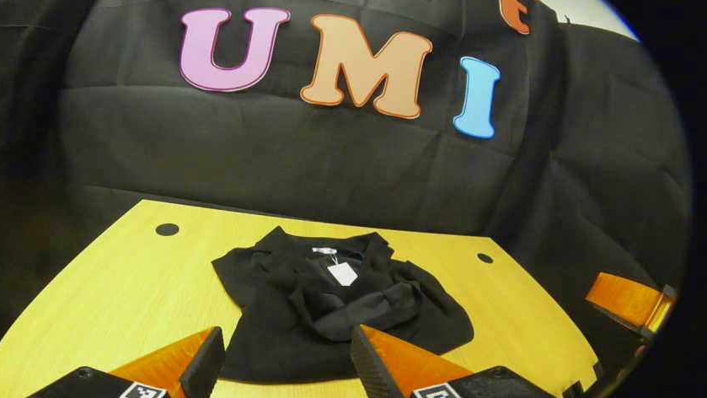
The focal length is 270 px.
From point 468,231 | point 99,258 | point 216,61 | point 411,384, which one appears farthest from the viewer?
point 468,231

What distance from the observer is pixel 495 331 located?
372mm

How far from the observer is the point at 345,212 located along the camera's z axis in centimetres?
74.3

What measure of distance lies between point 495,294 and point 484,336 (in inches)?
6.09

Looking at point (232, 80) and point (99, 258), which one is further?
point (232, 80)

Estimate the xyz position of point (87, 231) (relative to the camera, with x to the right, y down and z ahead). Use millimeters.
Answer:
(-870, 122, 548)

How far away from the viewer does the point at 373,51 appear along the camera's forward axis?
59.5 cm

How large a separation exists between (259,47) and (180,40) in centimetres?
22.4

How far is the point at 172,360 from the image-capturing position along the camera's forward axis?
0.076 m

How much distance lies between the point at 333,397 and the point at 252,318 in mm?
153

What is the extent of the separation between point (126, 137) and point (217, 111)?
0.282 m

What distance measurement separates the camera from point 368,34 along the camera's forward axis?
0.577 meters

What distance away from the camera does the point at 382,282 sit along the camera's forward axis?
410mm

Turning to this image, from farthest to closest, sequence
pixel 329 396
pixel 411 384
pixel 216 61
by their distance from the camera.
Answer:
pixel 216 61
pixel 329 396
pixel 411 384

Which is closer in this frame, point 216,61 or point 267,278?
point 267,278

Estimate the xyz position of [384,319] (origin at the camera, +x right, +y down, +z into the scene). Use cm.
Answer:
(5.0, 18.0, 32.5)

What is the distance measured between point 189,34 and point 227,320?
75.0 centimetres

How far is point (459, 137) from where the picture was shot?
73.3cm

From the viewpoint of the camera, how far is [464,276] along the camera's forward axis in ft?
1.772

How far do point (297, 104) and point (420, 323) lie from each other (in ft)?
1.899

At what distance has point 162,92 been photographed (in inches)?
19.67

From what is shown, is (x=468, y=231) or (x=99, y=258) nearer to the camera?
(x=99, y=258)

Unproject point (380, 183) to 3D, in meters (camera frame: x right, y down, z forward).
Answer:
(0.076, -0.048, 0.734)
